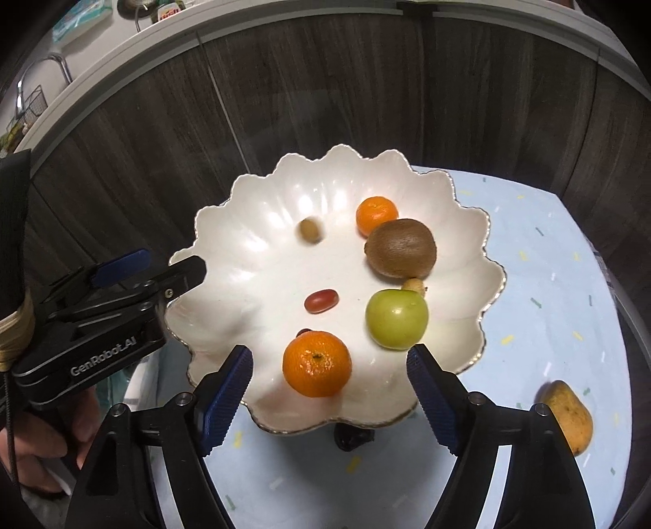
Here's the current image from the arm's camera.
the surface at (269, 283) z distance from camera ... 0.251 m.
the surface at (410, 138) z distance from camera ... 0.535 m.
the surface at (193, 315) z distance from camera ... 0.190 m.
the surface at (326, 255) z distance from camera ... 0.261 m.
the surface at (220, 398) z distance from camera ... 0.075 m.
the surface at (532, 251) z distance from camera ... 0.225 m.
